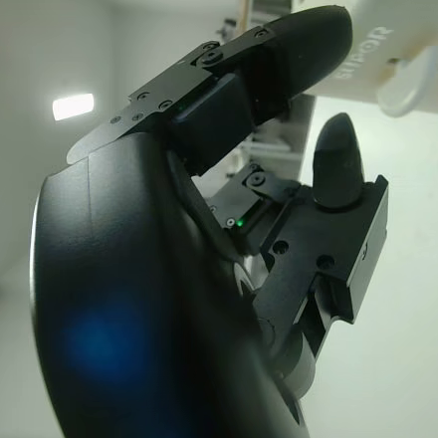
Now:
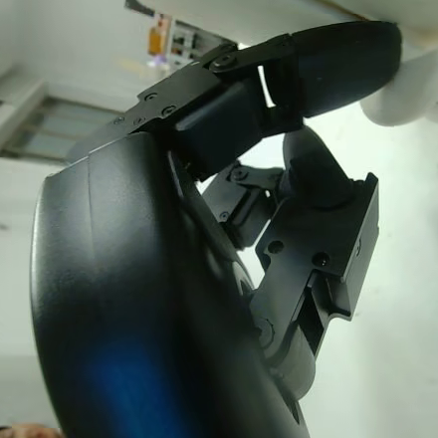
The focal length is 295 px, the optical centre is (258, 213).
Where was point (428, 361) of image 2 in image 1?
out of view
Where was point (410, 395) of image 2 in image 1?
out of view
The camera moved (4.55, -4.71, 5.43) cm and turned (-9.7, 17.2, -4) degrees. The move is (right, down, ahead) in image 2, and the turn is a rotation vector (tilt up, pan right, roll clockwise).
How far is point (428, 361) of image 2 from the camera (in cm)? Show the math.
Match in image 1: out of view, so can't triangulate
Depth by eye ≈ 14.3 cm
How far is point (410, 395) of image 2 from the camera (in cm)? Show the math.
Match in image 1: out of view, so can't triangulate
Depth by eye ≈ 15.1 cm
